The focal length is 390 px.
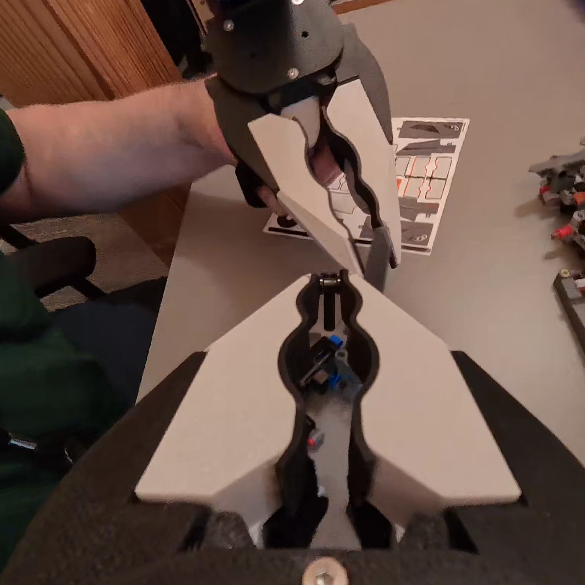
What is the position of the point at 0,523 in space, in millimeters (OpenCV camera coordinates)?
(-177, 144, 252)

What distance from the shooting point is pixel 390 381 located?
8.3 centimetres

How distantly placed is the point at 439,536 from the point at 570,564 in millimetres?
18

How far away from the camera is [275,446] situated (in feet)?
0.23

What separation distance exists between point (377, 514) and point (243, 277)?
209 mm

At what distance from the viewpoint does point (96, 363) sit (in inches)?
14.86

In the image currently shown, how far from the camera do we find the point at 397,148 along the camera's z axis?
366 millimetres

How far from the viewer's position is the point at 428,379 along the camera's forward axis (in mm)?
83

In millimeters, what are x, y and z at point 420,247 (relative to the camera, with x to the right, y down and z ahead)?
(104, -34, 299)

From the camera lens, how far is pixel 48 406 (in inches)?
11.93

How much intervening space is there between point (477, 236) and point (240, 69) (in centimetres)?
19.8

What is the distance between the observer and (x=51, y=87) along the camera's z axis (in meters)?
0.57

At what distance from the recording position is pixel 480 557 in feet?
0.16

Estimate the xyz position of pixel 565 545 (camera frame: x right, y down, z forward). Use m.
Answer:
(0.040, 0.037, 0.051)

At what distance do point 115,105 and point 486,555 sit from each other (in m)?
0.40

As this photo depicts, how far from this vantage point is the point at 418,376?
0.08 m
